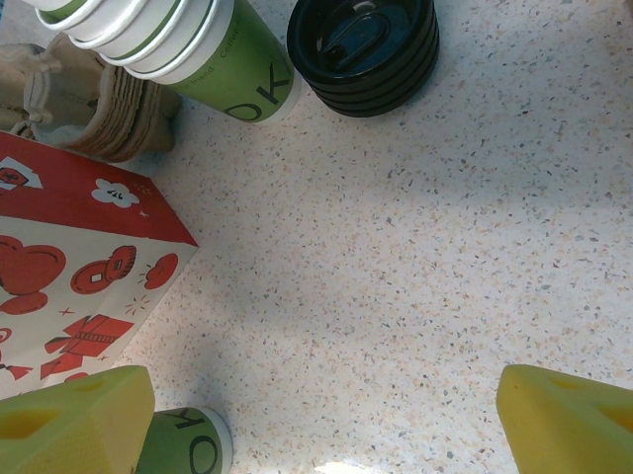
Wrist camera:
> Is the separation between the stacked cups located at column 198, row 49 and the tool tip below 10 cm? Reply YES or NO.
NO
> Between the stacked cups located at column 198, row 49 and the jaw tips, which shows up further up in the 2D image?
the stacked cups located at column 198, row 49
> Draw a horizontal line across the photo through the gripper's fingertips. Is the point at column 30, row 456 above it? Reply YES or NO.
NO
